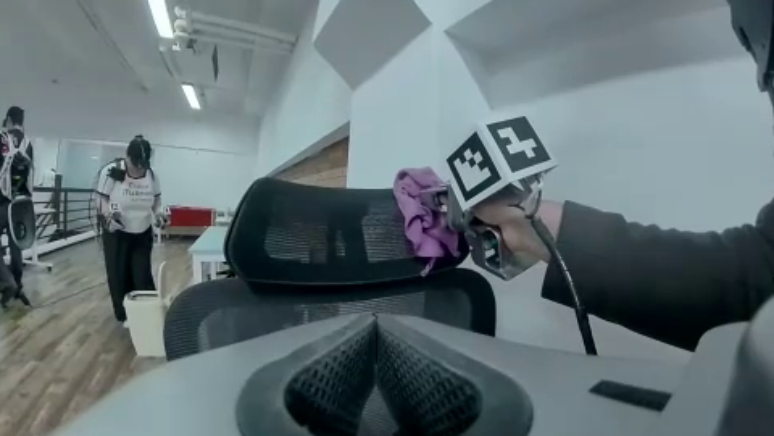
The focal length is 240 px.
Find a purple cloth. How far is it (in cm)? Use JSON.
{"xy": [428, 230], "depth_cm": 37.4}
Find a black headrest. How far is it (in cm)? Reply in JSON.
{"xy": [310, 236], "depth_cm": 35.0}
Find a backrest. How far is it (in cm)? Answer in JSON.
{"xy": [216, 314], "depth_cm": 28.6}
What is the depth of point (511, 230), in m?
0.23
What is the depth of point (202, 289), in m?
0.29
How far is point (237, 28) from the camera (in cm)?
209.8
